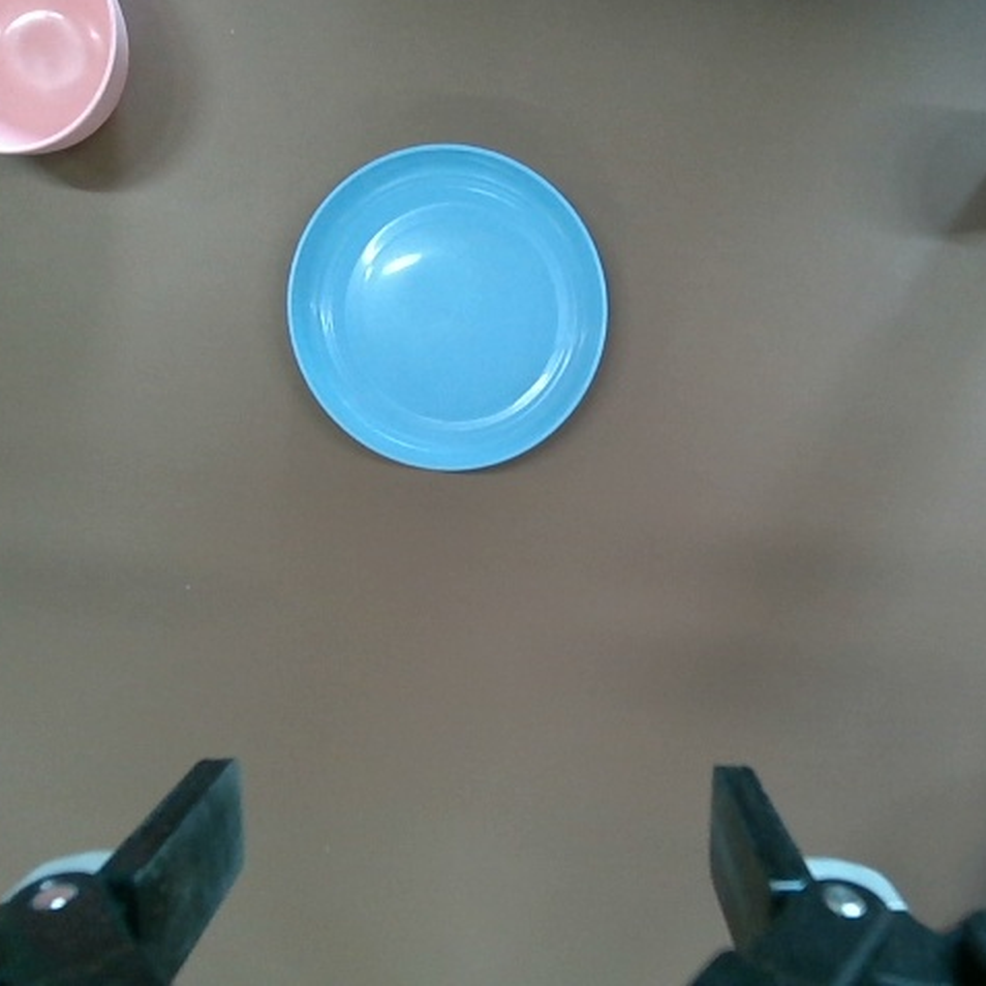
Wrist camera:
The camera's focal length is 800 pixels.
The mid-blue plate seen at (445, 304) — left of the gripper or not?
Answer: yes
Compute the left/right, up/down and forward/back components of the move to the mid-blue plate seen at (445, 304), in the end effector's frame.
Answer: 44 millimeters left; 139 millimeters up; 370 millimeters forward
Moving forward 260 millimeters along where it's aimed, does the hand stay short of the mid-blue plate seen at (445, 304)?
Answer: yes
